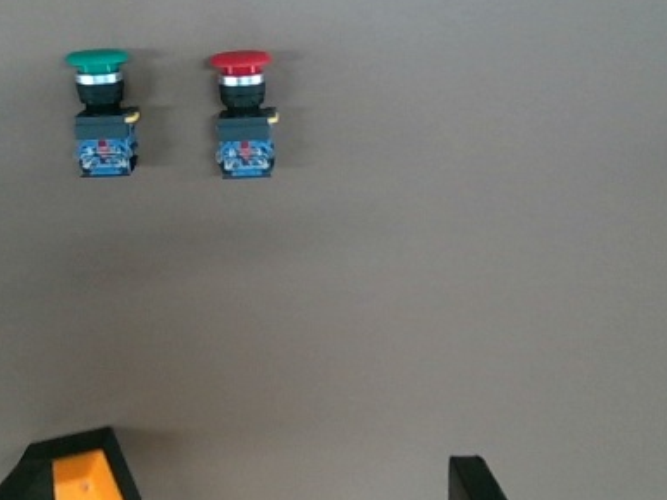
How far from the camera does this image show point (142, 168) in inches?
17.68

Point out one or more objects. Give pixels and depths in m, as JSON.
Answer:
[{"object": "red button", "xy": [243, 121], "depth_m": 0.415}]

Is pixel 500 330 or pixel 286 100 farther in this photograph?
pixel 500 330

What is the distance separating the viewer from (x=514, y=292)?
50.0cm

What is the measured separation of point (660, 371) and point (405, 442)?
8.08 inches

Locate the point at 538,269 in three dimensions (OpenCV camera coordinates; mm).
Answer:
(149, 14, 495)

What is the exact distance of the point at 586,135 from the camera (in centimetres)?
46.2

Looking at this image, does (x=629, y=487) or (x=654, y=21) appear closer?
(x=654, y=21)

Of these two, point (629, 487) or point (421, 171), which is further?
point (629, 487)

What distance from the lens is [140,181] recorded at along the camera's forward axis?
17.81 inches

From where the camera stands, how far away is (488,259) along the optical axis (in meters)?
0.490

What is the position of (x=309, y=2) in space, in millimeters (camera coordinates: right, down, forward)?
(-16, -158, 419)

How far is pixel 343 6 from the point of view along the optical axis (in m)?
0.421

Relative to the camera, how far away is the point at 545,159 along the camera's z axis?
466 millimetres

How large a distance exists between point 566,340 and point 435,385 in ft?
0.343

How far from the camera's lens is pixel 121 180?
45.1 cm

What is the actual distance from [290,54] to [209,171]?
0.096 meters

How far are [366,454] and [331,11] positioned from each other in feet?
1.114
